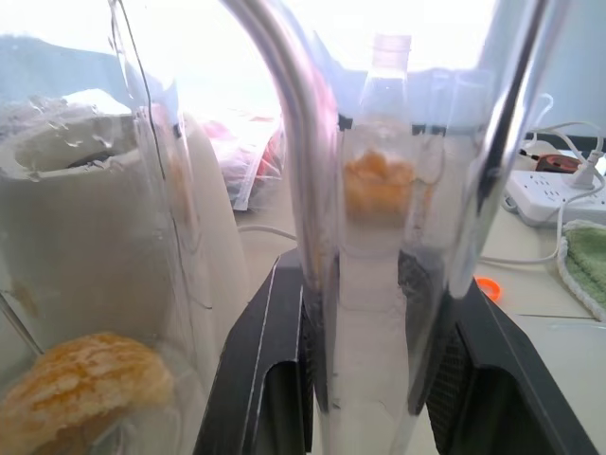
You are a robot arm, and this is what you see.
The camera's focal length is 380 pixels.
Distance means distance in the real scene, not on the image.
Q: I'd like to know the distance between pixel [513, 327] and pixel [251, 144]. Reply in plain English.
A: Straight-line distance, pixel [513, 327] to pixel [251, 144]: 17.0 inches.
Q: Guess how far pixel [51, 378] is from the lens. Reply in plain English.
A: Pixel [51, 378] has a depth from the camera of 4.8 inches.
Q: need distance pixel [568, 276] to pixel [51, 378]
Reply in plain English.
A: Straight-line distance, pixel [568, 276] to pixel [51, 378]: 15.2 inches.
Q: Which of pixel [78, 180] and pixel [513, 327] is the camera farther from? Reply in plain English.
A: Between pixel [513, 327] and pixel [78, 180], the one that lies farther from the camera is pixel [78, 180].
